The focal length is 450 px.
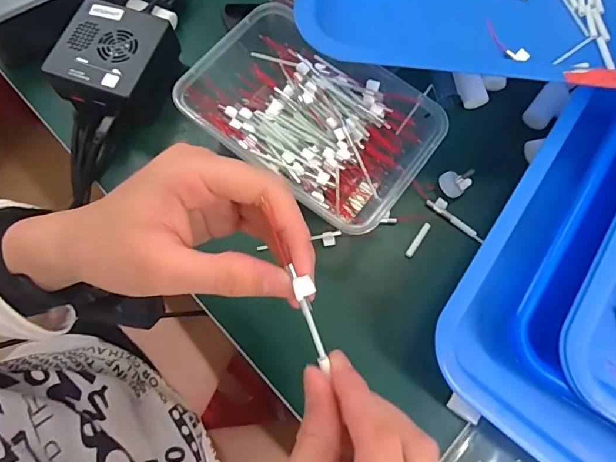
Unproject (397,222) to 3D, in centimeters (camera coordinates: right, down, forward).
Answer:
(6.9, -0.8, 34.8)

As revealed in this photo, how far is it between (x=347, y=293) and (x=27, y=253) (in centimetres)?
20.6

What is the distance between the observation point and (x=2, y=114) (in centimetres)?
100.7

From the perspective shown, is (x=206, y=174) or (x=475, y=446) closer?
(x=206, y=174)

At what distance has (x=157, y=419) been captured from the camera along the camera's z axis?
1.375 feet

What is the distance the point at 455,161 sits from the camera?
0.365 m

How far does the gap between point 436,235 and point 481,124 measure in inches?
4.41

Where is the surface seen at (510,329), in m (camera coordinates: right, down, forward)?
(0.138, 0.066, 0.309)

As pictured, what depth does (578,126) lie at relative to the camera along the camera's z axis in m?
0.322

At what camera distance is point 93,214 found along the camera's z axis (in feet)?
0.665

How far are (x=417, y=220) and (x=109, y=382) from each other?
29.6 cm

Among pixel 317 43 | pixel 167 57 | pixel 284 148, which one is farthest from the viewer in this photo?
pixel 167 57

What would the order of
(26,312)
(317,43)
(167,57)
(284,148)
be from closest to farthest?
(26,312) < (317,43) < (284,148) < (167,57)

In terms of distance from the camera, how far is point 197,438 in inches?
17.08

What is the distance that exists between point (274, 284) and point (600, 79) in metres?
0.257

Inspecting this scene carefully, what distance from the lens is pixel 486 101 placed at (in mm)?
373

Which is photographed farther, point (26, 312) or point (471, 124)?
point (471, 124)

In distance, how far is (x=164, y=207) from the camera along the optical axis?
188mm

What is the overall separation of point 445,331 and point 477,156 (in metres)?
0.165

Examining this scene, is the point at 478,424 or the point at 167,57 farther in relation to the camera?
the point at 167,57

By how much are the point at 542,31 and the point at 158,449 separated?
18.45 inches

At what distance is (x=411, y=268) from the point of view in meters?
0.340

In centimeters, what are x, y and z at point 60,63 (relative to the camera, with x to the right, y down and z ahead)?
(-18.2, -12.4, 32.1)
